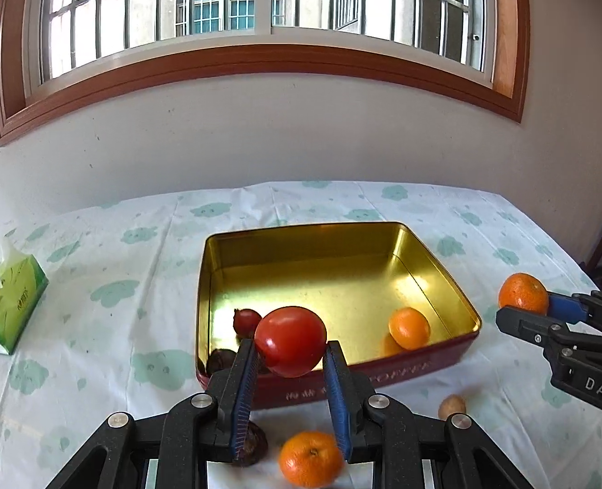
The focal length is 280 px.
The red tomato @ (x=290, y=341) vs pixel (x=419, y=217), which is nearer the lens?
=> The red tomato @ (x=290, y=341), I think.
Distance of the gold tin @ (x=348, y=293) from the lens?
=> Looks like 11.7 inches.
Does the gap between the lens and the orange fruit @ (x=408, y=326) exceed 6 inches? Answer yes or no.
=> yes
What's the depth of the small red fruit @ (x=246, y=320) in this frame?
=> It's 9.1 inches away.
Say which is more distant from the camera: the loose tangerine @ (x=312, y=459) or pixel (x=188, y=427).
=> The loose tangerine @ (x=312, y=459) is more distant.
